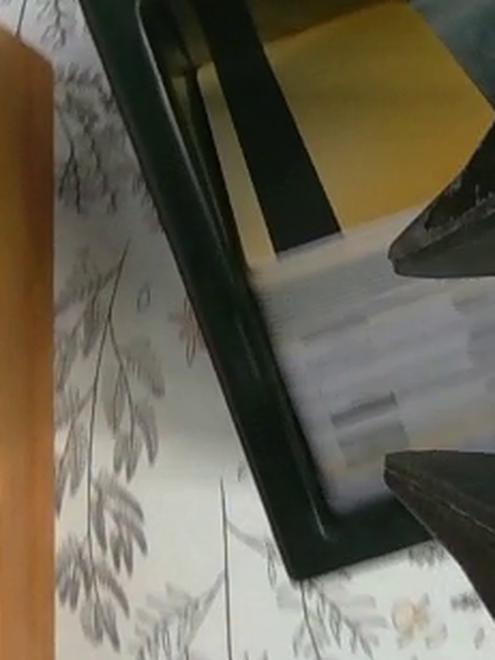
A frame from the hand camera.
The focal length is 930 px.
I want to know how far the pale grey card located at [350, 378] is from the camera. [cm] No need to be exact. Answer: 17 cm
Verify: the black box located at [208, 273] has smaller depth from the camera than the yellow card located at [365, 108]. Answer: yes
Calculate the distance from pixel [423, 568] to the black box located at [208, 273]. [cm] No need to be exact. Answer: 13 cm
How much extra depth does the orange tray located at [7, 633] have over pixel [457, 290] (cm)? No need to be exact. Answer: 5 cm
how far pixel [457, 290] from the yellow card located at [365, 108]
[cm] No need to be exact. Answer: 5 cm
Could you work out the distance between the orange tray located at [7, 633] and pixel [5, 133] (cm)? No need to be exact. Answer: 11 cm
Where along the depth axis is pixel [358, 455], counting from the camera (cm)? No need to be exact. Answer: 17 cm
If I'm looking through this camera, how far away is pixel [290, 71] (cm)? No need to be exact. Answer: 22 cm
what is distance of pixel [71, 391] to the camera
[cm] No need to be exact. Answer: 25 cm
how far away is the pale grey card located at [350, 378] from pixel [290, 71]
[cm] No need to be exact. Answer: 9 cm
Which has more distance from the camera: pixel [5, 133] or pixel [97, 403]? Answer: pixel [97, 403]
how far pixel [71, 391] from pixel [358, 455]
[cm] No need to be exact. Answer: 10 cm
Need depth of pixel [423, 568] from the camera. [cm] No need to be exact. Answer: 25 cm
